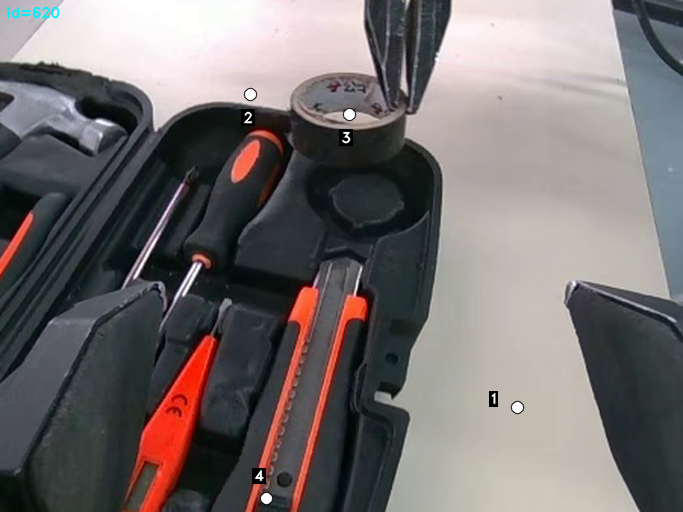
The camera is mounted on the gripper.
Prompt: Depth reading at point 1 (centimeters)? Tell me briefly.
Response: 23.4 centimeters.

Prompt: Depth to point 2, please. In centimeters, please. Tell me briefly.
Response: About 35.3 centimeters.

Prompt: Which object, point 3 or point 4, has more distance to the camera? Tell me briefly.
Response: Point 3 is deeper.

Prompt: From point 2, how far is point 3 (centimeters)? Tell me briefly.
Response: approx 9.7 centimeters

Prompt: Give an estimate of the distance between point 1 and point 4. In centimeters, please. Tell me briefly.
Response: That's roughly 10.5 centimeters.

